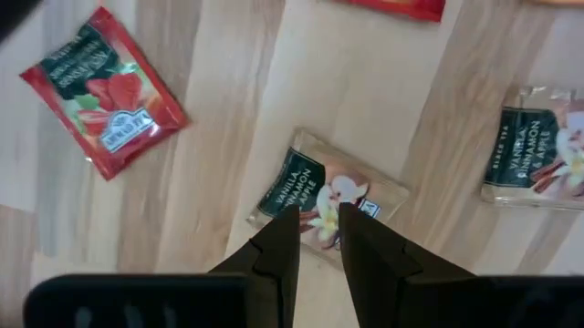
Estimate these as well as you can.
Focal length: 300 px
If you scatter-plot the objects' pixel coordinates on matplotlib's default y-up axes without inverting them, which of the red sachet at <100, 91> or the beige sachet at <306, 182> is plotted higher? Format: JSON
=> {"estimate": "the beige sachet"}
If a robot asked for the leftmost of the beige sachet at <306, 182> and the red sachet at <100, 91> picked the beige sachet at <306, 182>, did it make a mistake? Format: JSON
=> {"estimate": "yes"}
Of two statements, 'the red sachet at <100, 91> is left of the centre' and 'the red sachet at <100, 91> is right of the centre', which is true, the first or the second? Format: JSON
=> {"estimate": "the first"}
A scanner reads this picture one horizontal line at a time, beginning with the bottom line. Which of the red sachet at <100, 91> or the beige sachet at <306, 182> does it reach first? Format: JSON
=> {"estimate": "the beige sachet"}
